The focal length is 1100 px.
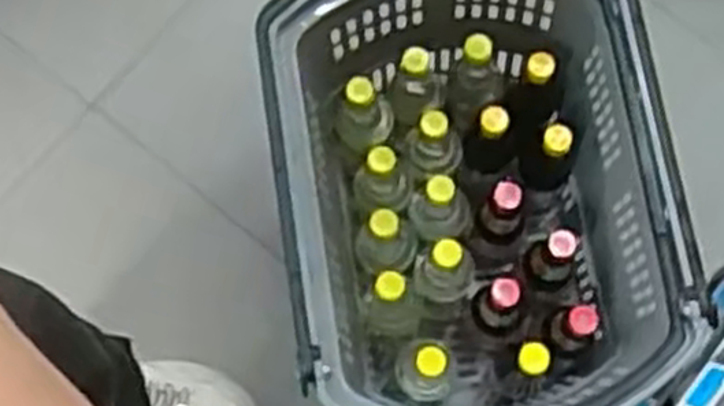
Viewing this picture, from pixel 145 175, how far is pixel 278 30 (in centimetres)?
49.3

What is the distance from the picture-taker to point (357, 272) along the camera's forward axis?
4.126ft

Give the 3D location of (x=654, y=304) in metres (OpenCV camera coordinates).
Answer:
(0.303, 0.105, 1.118)

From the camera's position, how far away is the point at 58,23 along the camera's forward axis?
5.170ft

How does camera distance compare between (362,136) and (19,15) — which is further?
(19,15)

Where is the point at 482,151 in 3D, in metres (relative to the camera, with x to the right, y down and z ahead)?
(0.147, -0.063, 1.330)

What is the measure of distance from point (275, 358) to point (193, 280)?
0.528ft

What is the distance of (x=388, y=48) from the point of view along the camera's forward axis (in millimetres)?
1188

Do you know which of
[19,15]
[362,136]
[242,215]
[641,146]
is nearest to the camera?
[641,146]

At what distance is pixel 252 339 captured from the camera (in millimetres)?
1447

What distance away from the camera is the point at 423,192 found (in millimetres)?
1147

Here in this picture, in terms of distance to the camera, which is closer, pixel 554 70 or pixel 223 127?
pixel 554 70

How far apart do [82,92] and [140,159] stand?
0.131m

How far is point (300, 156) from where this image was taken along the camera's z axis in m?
1.103

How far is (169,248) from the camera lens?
150.8cm

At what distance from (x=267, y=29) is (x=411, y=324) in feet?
1.375

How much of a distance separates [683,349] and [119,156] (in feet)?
2.795

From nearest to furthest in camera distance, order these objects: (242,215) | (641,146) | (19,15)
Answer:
(641,146), (242,215), (19,15)

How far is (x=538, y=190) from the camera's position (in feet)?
4.287

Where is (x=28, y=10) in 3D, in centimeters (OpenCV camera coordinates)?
(-47.0, -27.3, 158.0)

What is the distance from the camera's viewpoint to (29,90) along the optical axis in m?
1.580

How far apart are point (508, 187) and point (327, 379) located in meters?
0.307
